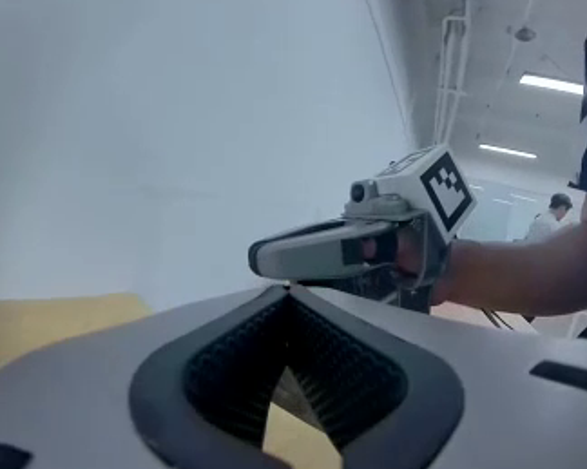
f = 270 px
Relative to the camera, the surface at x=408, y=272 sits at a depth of 20.7cm.
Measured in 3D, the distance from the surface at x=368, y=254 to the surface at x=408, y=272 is 4.2cm.
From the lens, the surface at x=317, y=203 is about 133.1cm away.
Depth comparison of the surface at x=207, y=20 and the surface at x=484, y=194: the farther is the surface at x=484, y=194.
